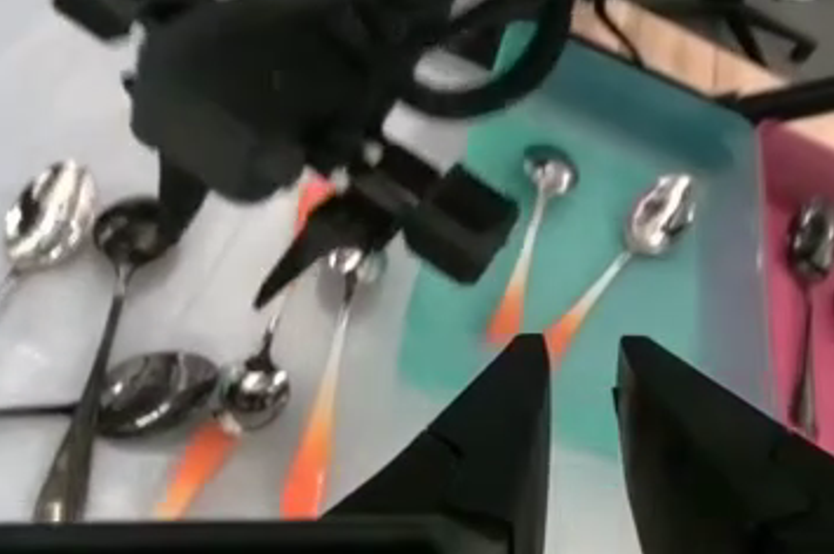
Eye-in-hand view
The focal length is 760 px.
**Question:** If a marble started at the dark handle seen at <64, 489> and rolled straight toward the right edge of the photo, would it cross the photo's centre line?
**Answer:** yes

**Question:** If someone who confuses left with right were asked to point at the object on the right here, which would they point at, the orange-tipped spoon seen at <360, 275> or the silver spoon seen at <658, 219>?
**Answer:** the orange-tipped spoon

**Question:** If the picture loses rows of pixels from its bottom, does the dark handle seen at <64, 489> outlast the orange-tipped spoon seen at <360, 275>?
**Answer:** no

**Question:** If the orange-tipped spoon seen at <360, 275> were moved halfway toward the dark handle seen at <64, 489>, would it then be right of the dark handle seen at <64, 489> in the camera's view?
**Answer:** yes

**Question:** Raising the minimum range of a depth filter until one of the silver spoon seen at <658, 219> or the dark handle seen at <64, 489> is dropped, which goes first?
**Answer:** the dark handle

